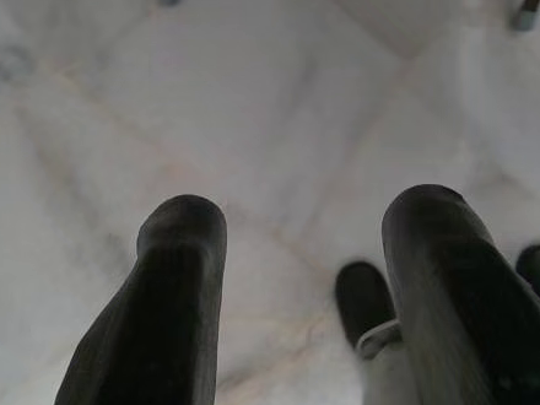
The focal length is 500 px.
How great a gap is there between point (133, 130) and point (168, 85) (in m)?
0.076

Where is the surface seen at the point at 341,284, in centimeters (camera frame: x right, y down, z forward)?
(9.2, 10.4, 63.6)

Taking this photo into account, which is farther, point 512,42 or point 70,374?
point 512,42

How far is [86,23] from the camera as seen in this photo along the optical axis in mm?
649

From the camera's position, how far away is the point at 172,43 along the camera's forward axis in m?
0.643

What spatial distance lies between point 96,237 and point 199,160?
0.557 ft

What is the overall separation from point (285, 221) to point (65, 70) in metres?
0.354

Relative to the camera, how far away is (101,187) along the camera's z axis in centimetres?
65.2

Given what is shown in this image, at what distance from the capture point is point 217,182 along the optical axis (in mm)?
650

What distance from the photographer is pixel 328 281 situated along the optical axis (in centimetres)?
64.7

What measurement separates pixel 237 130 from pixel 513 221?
38.0 centimetres

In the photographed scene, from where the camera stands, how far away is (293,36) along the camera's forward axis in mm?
641

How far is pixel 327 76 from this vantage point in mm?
641

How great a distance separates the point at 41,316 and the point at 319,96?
46.7cm

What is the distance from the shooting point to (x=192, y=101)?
25.44 inches

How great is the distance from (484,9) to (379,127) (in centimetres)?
20.6

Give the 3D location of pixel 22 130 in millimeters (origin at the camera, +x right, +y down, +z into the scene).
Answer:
(-330, -96, 657)

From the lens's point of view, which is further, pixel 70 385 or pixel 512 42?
pixel 512 42

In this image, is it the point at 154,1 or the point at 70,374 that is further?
the point at 154,1

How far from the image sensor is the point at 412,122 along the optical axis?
25.66 inches

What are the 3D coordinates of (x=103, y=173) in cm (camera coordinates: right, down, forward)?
(-21.8, -3.8, 65.2)
